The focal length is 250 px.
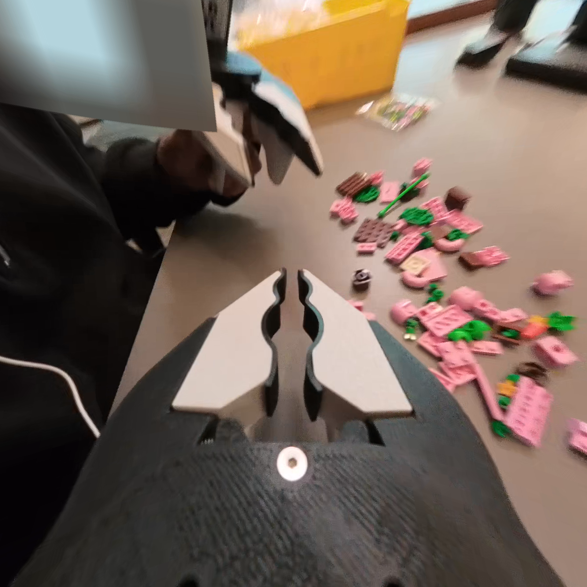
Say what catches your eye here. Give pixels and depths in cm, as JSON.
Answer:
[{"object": "yellow bin", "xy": [333, 57], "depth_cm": 38.6}]

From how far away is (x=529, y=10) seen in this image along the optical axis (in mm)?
445

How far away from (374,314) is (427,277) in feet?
0.18

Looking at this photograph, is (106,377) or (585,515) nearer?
(585,515)

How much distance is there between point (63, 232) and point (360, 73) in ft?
1.57

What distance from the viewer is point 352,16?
1.139ft

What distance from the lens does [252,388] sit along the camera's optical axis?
0.225 feet

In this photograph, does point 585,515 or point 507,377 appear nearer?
point 585,515

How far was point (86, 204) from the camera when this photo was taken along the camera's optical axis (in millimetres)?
225

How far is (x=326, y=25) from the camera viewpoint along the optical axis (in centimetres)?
35.4

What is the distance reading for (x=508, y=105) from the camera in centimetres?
32.9

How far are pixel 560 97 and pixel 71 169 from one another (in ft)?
1.88

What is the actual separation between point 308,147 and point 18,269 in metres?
0.23

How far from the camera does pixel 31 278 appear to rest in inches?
7.26

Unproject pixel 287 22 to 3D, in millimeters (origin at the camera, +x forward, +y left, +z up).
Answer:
(449, 11, 494)

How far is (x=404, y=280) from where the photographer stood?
0.20 metres

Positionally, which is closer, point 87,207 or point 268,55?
point 87,207

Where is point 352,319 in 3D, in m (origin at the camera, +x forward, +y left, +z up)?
(0.095, -0.023, -0.010)
